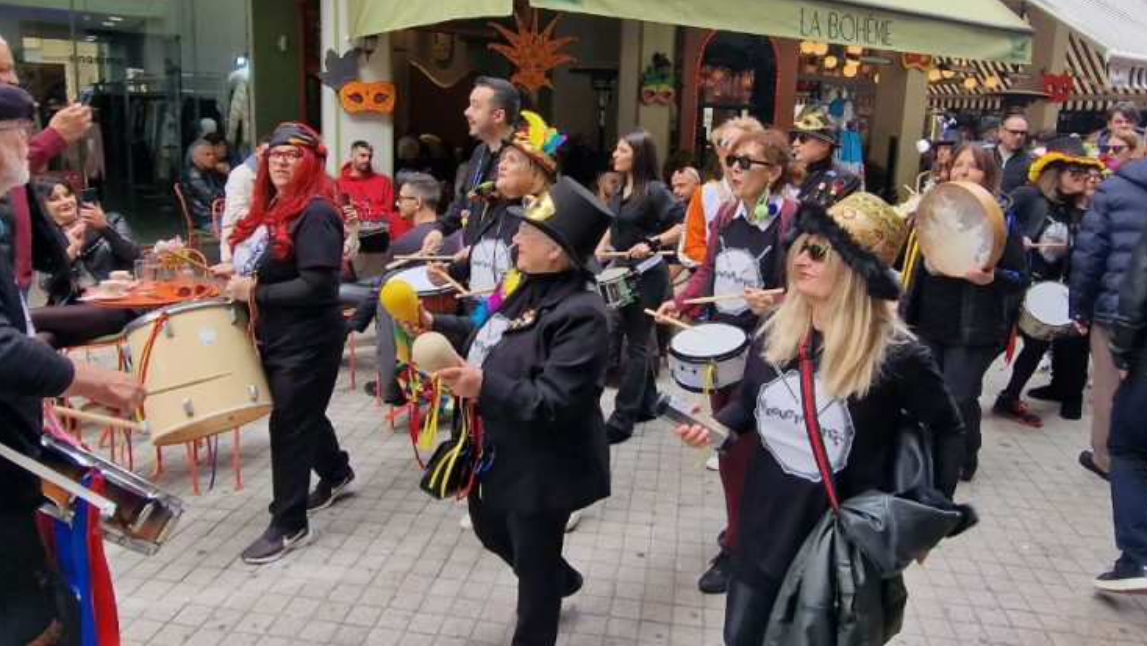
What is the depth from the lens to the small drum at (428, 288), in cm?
432.4
